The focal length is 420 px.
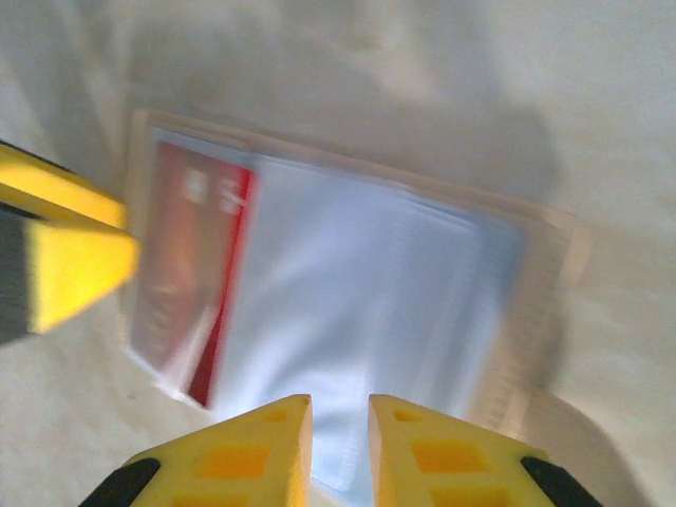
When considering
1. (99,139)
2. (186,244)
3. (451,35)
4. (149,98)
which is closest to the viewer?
(451,35)

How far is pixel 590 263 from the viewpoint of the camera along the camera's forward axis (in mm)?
92

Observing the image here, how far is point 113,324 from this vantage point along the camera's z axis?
0.660ft

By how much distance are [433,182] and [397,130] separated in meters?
0.018

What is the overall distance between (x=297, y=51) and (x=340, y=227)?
0.194 ft

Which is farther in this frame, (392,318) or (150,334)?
(150,334)

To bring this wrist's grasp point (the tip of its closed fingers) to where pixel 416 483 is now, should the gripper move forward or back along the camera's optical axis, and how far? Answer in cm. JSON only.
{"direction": "back", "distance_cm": 3.6}

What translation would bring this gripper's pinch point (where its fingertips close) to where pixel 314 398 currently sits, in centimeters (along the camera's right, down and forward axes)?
(-0.8, 0.8, 3.5)

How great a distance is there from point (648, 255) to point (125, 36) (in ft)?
0.671

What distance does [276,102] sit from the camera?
0.446ft

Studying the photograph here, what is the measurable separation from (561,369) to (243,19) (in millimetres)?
144

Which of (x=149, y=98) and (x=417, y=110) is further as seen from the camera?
(x=149, y=98)

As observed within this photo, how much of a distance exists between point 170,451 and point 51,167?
0.163m

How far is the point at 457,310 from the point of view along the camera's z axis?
0.336 ft

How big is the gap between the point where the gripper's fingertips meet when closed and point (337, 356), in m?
0.029

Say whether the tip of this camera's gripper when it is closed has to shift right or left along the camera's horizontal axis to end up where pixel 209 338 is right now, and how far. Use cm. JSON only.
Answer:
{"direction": "left", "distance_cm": 4.5}

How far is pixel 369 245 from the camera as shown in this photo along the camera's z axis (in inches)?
4.47

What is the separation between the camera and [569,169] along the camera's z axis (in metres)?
0.093

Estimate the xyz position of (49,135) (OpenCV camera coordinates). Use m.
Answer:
(-0.155, -0.066, 0.220)

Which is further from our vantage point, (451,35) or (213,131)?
(213,131)

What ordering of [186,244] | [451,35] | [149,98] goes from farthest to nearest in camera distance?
1. [149,98]
2. [186,244]
3. [451,35]

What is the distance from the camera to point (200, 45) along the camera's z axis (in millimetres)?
153

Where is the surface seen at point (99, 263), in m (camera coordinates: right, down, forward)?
(-0.078, 0.002, 0.135)

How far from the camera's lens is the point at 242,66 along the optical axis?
5.61 inches

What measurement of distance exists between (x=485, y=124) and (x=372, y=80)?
0.035m

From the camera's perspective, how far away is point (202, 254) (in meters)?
0.143

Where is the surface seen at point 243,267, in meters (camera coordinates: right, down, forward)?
(-0.030, 0.003, 0.133)
